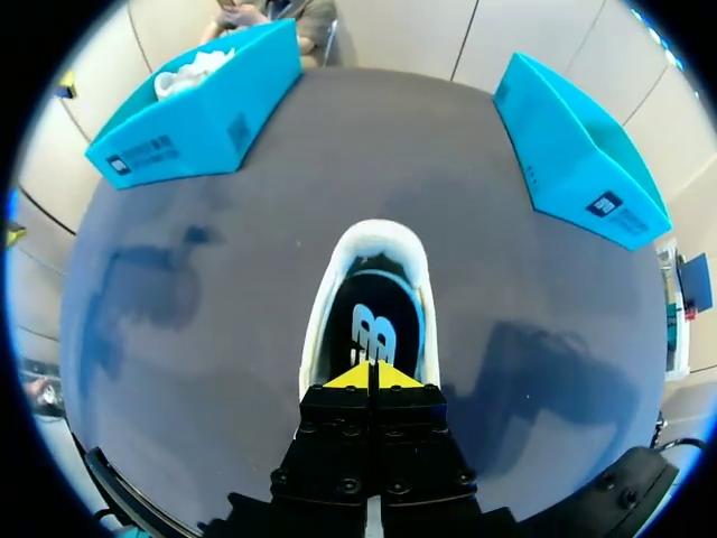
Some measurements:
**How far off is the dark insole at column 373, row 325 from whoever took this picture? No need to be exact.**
13cm

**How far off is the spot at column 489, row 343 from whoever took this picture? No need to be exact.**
21cm

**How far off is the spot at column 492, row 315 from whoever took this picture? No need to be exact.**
22cm

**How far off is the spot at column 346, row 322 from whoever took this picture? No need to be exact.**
13cm

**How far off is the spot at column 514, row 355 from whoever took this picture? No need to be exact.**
21cm

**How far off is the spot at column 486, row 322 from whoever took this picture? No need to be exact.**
22cm

